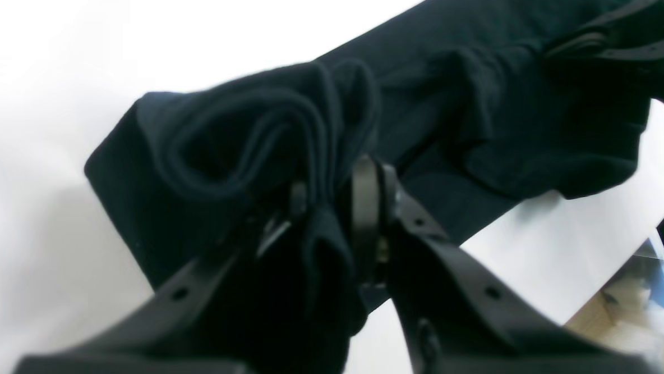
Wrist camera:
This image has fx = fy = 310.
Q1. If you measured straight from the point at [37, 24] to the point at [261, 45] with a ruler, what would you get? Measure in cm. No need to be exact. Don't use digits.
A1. Fourteen centimetres

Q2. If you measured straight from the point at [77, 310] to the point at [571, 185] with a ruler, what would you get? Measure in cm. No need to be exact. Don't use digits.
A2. Thirty-five centimetres

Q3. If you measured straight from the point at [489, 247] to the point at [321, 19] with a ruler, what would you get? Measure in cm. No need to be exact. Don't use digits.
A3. Twenty centimetres

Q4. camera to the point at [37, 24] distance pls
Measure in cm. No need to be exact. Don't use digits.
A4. Twenty centimetres

